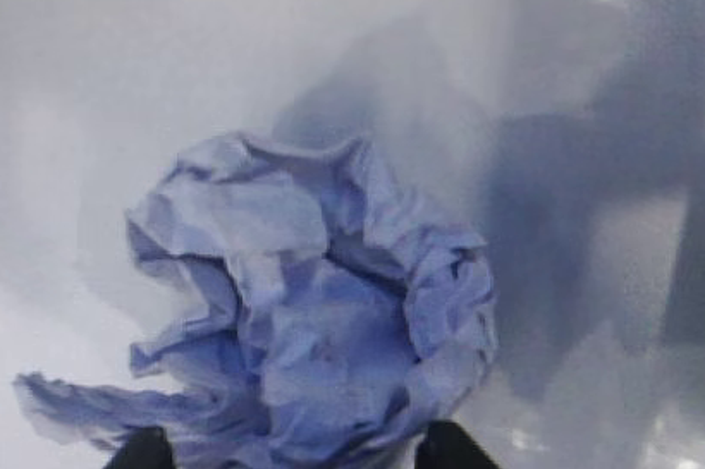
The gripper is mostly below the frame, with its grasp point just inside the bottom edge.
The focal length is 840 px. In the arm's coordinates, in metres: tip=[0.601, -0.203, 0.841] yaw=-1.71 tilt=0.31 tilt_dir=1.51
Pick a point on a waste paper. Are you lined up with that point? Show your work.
Waste paper: pixel (320, 356)
Spot straight below the gripper: (289, 448)
Offset right in the image ~ 0.003 m
Offset up in the image ~ 0.014 m
Image right, in the arm's axes = (cos(yaw), sin(yaw)) = (cos(-1.71), sin(-1.71)) = (-0.139, -0.990)
Image up, in the arm's axes = (-sin(yaw), cos(yaw)) = (0.990, -0.139)
Move = offset right * image right + offset up * image up = 0.003 * (-0.139, -0.990) + 0.014 * (0.990, -0.139) = (0.013, -0.005) m
Target = tip + move = (0.601, -0.203) + (0.013, -0.005) = (0.614, -0.208) m
Distance to move = sqrt(0.013**2 + (-0.005)**2) = 0.014 m
Lined up (within 0.02 m)? 0.014 < 0.02, so yes
